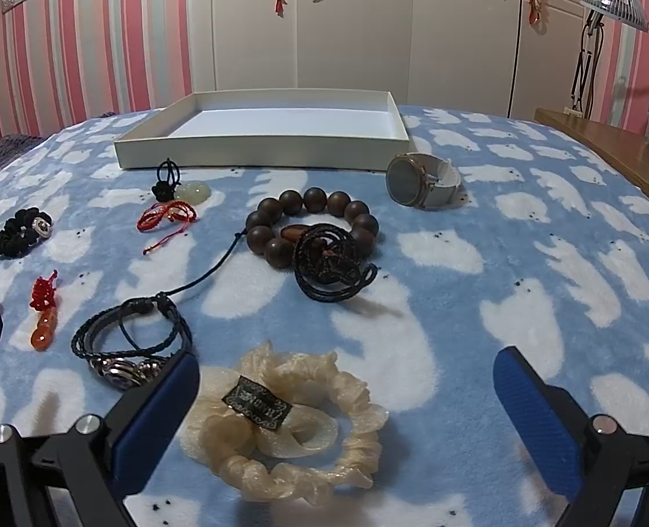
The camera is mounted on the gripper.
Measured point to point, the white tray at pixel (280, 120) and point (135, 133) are 20.3 cm apart.
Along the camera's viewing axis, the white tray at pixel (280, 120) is 47.1 cm out.
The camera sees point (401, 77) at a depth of 111.4 cm.
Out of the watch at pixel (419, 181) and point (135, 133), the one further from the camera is point (135, 133).
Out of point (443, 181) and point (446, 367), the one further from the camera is point (443, 181).
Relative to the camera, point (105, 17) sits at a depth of 140.5 cm.
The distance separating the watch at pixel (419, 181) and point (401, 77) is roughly 105.2 cm.
